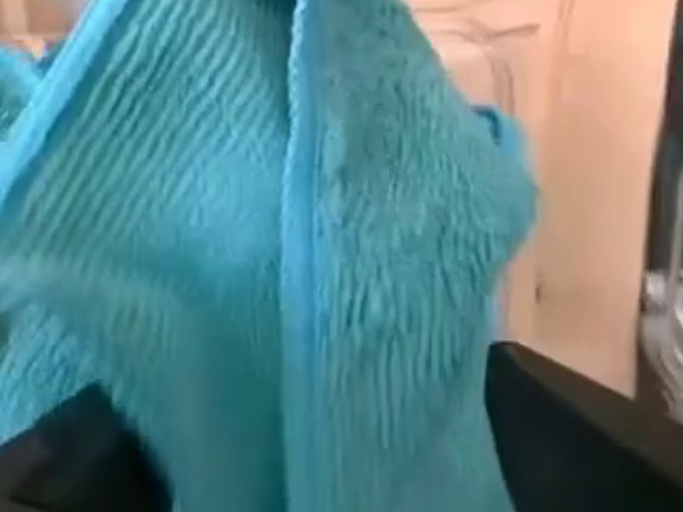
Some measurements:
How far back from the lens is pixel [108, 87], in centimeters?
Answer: 9.1 cm
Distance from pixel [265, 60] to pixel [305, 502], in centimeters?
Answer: 6.4 cm
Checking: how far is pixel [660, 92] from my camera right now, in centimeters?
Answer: 27.3 cm
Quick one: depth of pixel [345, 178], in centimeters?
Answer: 10.1 cm
